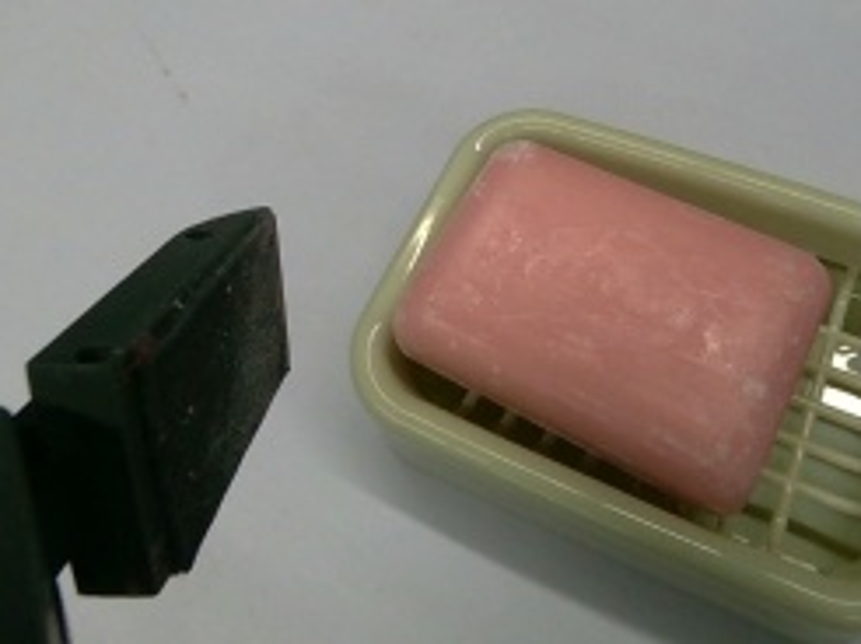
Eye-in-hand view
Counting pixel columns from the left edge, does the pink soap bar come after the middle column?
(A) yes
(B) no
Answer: A
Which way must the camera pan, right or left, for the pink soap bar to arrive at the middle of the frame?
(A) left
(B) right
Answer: B
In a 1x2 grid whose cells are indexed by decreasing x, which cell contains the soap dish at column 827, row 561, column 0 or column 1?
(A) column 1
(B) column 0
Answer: B
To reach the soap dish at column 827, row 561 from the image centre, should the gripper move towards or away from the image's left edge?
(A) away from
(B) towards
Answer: A
